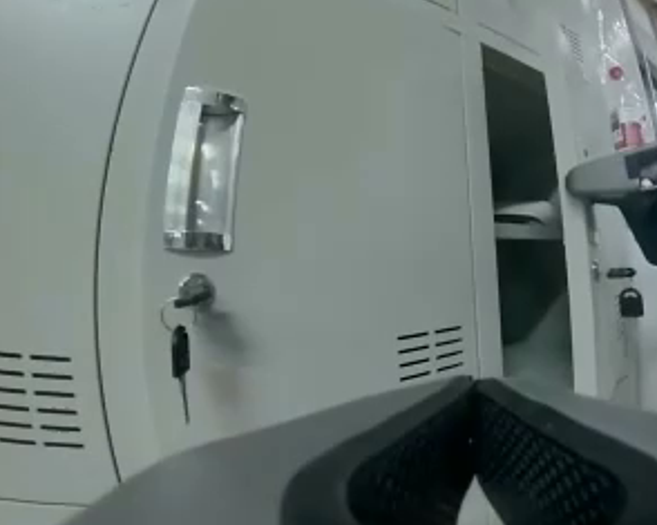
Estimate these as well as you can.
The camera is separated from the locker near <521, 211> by 31.9 cm.
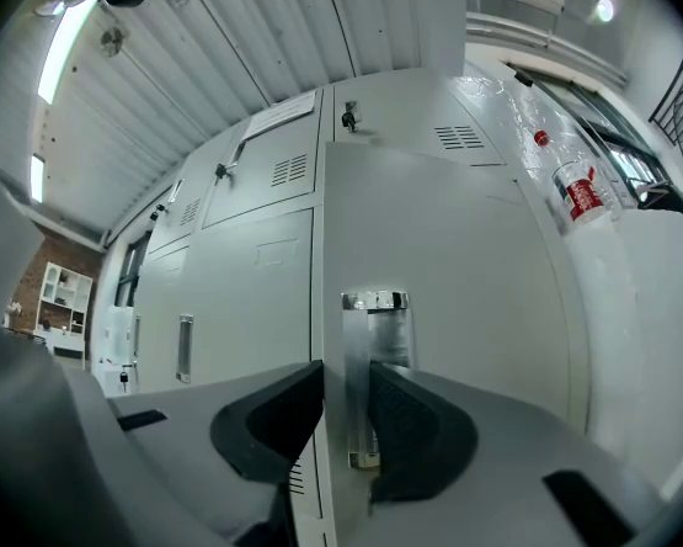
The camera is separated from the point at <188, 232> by 34.5 cm.
